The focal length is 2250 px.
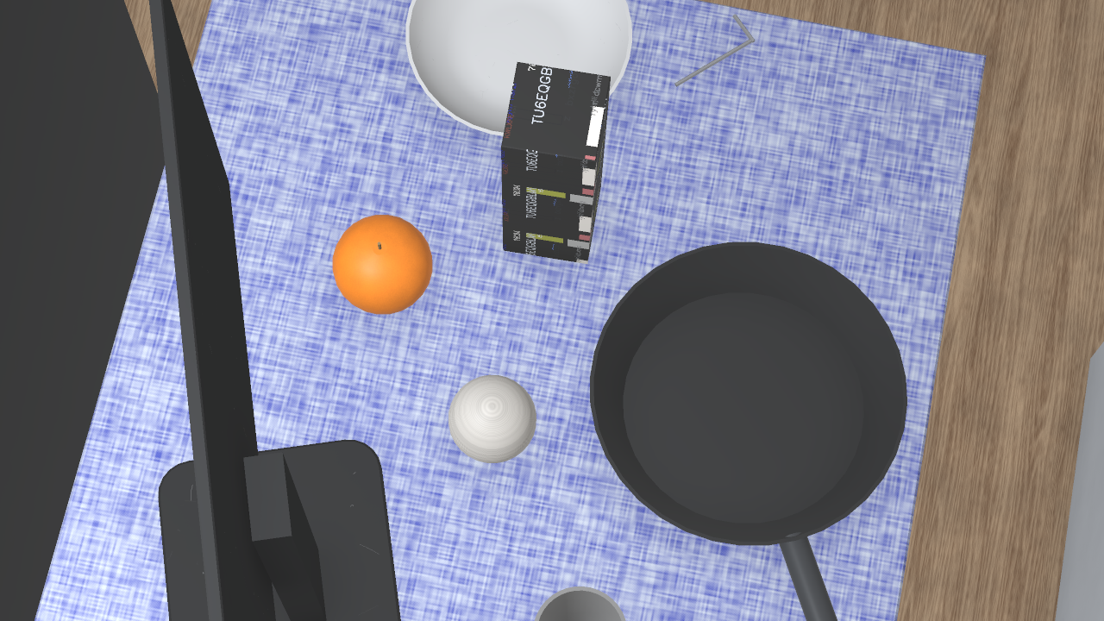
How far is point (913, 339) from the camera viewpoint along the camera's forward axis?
5.782 feet

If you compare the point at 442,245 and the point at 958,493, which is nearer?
the point at 442,245

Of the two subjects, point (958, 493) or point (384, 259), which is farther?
point (958, 493)

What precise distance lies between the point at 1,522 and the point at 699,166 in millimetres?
735

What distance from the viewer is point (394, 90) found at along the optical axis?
5.991ft

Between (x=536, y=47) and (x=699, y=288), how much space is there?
0.811ft

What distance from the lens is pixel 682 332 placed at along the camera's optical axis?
175.7cm

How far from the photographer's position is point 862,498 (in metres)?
1.673

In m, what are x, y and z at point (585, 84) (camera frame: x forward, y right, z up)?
(1.602, 0.024, 0.160)

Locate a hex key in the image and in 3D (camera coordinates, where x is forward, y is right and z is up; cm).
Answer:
(723, 56), at (183.7, 13.9, 20.7)

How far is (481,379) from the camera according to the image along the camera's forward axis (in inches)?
66.51

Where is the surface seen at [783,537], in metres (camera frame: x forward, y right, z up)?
(1.665, 0.171, -0.168)

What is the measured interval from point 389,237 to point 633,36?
0.288 m

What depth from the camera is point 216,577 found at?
1203 millimetres

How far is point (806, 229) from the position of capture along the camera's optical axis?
5.877ft

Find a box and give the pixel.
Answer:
[553,161]

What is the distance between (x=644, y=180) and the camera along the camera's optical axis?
180.3 centimetres

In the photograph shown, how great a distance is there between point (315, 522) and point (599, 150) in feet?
1.164

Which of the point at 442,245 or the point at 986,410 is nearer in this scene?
the point at 442,245
